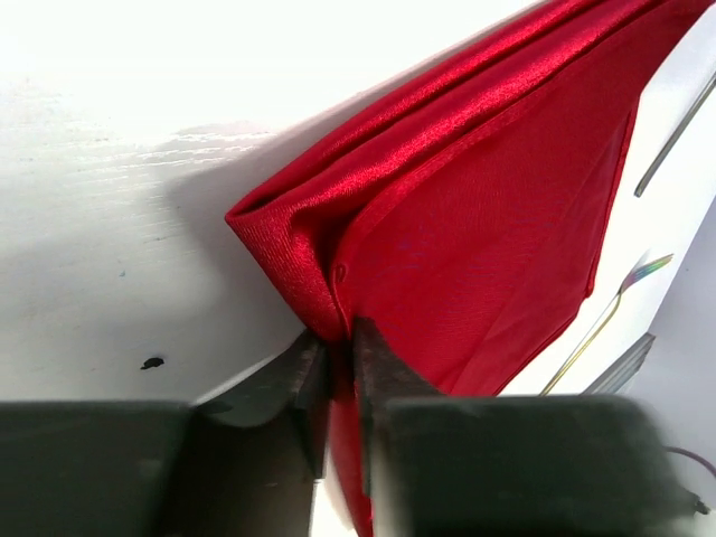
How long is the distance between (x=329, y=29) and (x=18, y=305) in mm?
93

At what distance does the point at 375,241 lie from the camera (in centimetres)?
14.2

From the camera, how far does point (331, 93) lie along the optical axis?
11.5cm

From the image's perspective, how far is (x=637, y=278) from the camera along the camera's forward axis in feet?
1.40

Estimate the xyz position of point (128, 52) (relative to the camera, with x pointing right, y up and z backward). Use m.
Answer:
(-0.044, 0.042, -0.081)

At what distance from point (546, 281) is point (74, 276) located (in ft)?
0.79

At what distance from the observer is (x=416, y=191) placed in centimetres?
14.5

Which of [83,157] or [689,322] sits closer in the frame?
[83,157]

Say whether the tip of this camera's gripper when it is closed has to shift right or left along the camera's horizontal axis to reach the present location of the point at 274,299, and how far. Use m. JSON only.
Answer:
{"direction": "left", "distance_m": 0.021}

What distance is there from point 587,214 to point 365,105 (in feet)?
0.63

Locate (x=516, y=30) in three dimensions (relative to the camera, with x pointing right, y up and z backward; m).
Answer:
(0.052, 0.081, -0.144)

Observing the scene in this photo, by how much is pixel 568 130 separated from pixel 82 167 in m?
0.19

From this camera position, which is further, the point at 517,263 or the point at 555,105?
the point at 517,263

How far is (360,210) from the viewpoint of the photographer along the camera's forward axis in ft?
0.41

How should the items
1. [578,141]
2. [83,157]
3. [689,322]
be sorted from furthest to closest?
[689,322] → [578,141] → [83,157]

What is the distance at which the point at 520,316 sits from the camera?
0.851 feet

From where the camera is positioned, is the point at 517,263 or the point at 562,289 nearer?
the point at 517,263

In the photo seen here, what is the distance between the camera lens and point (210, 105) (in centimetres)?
9.6

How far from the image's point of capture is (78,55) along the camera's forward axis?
0.08 meters

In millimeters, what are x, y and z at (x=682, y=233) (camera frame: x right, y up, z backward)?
(371, 48, -500)

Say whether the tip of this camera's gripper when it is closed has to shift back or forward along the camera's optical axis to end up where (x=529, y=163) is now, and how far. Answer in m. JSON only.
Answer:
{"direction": "forward", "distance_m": 0.040}

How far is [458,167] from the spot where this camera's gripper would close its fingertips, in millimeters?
68

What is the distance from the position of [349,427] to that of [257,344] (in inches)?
1.78

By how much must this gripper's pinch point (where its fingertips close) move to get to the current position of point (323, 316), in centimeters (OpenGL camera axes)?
(-0.5, 0.4, 2.4)

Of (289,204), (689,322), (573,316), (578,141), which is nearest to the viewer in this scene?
(289,204)

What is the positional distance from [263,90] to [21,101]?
0.05 meters

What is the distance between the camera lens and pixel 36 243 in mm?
86
